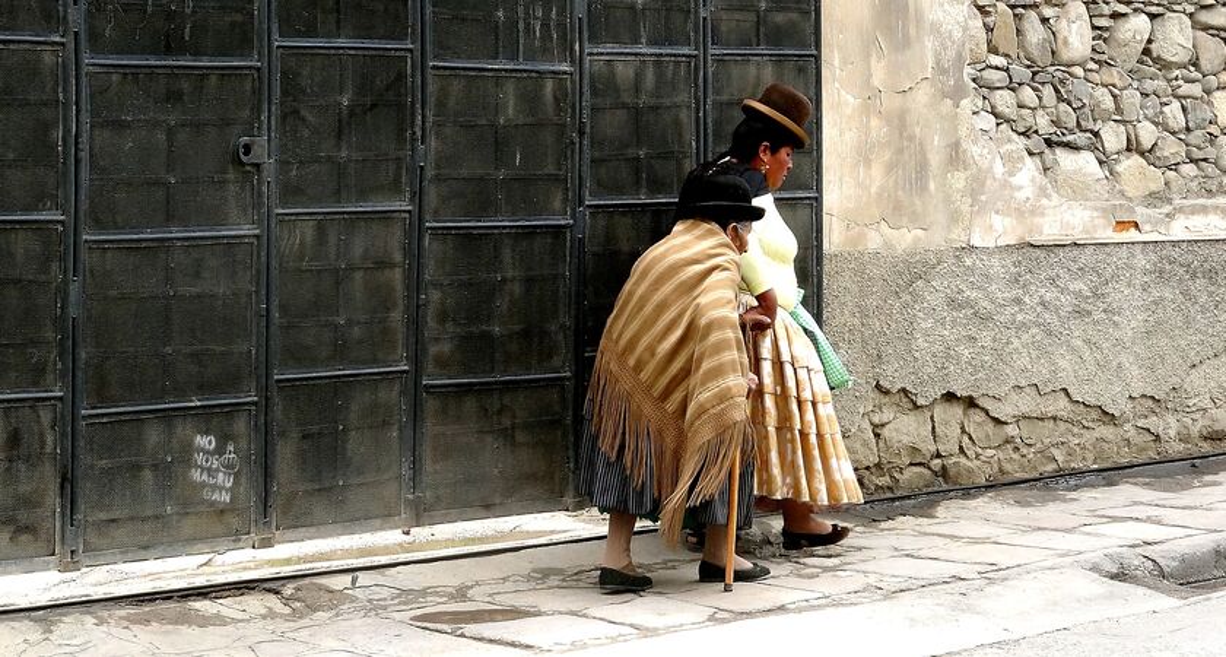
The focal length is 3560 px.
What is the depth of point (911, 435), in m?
16.250
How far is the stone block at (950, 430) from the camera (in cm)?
1653.1
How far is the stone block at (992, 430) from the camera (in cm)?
1681.2
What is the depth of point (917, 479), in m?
16.328
